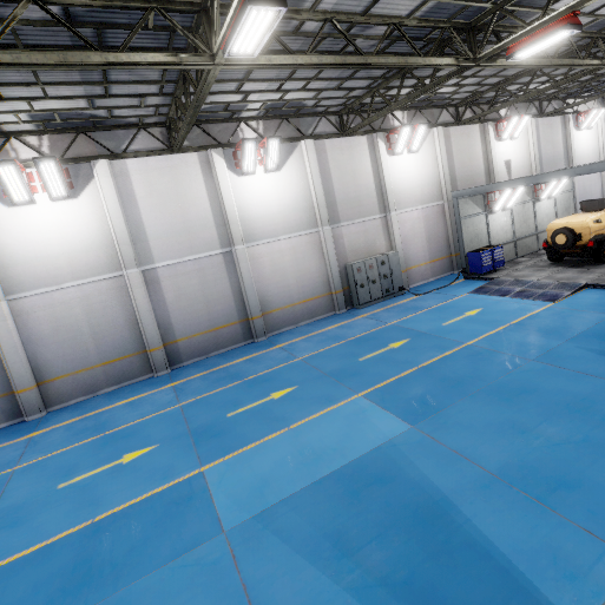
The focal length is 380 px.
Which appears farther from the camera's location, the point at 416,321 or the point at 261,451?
the point at 416,321

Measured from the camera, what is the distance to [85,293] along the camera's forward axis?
13880 millimetres

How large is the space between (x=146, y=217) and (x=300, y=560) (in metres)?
12.5

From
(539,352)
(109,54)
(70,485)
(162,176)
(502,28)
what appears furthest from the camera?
(162,176)

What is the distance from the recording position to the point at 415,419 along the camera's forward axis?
814cm

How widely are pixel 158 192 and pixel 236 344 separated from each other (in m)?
6.70

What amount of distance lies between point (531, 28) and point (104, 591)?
1419 cm

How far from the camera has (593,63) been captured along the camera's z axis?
41.0ft

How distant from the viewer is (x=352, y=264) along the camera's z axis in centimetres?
1733

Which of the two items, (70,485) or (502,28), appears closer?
(70,485)

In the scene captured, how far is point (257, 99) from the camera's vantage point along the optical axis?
13498mm

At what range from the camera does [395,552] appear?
528 cm

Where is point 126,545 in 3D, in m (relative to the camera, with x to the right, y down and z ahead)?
(-2.87, 4.00, 6.77)

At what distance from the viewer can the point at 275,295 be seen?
54.8ft

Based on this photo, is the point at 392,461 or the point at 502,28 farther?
the point at 502,28

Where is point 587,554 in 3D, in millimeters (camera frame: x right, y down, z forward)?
(3503, 3075, 4531)

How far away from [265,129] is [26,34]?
930cm

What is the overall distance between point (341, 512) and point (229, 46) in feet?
25.6

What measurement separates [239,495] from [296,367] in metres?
5.64

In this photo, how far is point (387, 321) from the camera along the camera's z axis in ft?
49.5

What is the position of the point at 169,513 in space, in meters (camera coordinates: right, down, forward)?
(-2.36, 3.77, 7.26)

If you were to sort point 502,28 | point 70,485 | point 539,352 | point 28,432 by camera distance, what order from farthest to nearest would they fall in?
point 28,432 → point 502,28 → point 539,352 → point 70,485

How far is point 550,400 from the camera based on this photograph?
7.58 meters
